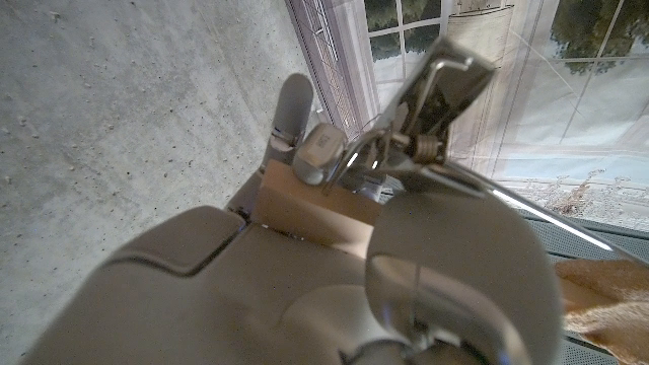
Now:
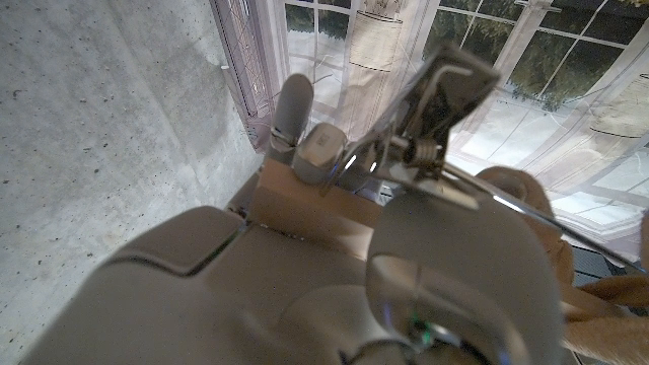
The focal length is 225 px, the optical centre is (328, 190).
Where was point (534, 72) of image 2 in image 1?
out of view
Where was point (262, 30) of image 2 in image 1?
[349, 69]
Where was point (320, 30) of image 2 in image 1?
[408, 50]
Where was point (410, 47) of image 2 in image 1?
[528, 30]
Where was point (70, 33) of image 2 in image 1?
[217, 114]
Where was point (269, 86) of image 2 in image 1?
[358, 118]
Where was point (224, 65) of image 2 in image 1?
[319, 109]
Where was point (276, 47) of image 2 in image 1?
[363, 80]
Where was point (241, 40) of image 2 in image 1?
[332, 83]
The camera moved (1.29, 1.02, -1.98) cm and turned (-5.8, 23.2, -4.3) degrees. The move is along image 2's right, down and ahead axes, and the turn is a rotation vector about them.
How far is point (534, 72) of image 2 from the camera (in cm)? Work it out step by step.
In image 1: out of view, so can't triangulate
Depth ~ 48.1 cm
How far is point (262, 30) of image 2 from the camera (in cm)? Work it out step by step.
In image 1: (349, 69)
Lens distortion: small, but non-square pixels can throw off triangulation
Depth ~ 62.6 cm
